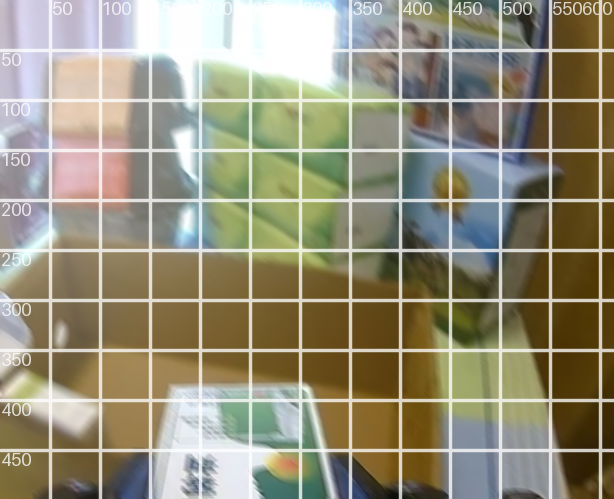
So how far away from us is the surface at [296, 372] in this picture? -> Around 476mm.
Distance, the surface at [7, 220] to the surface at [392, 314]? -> Just about 492mm.
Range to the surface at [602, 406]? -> About 812mm.
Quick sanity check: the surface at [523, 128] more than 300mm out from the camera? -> yes
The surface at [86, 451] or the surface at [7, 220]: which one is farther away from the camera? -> The more distant is the surface at [7, 220].
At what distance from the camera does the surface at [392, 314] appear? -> It's 426mm away.
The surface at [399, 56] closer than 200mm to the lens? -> no
